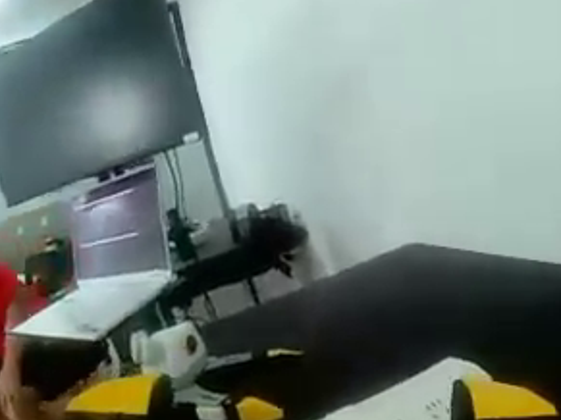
Q: What distance is there between the large dark screen at (87,97) and the laptop at (106,270)? (Unit: cm) A rough figure will do.
A: 40 cm
Q: Looking at this photo, is the laptop at (106,270) or the large dark screen at (87,97) farther from where the picture was taken?
A: The laptop
Q: From this vantage point, how far off is the point at (309,340)? (Unit: cm) A rough figure will do.
A: 64 cm
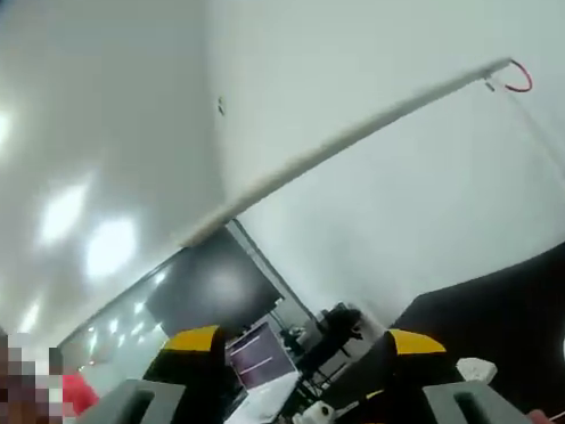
Q: What distance is there between the dark wall screen at (211,288) and the point at (327,300)? (Unit: cm) A rough figure will do.
A: 134 cm
Q: Looking at this photo, is the point at (246,246) or the dark wall screen at (211,288) farther from where the picture was taken?
A: The point at (246,246)
Q: From this vantage point, how far off is the point at (350,287)? (Unit: cm) A rough figure will do.
A: 142 cm
